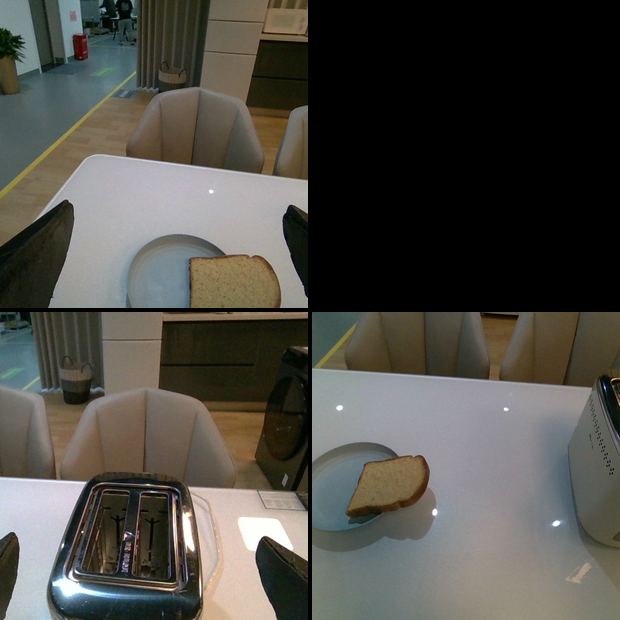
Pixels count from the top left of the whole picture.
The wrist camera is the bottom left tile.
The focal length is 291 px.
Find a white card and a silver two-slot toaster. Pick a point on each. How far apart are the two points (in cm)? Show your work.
White card: pixel (264, 531), depth ~ 60.5 cm
Silver two-slot toaster: pixel (127, 564), depth ~ 29.6 cm
Gap across the image ~ 30.5 cm
Depth gap = 60.5 - 29.6 = 30.9 cm
Straight-line distance = sqrt(gap across the image**2 + depth gap**2) = sqrt(30.5**2 + 30.9**2) = 43.4 cm
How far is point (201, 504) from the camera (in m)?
0.679
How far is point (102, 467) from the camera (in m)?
0.891
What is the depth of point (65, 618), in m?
0.254
